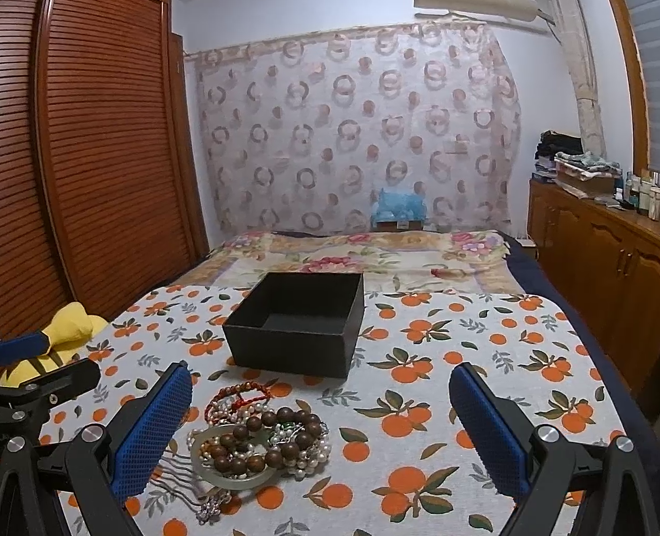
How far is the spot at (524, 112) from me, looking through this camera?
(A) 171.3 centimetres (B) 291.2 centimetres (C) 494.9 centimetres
A

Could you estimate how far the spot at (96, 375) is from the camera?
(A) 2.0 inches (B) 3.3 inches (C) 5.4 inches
C

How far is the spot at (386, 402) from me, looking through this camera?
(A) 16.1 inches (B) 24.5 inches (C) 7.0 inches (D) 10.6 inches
D

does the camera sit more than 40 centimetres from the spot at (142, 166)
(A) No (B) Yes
B

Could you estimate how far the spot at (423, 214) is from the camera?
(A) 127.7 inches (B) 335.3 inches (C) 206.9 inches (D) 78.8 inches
D

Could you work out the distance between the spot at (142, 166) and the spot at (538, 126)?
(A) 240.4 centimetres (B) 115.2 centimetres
A

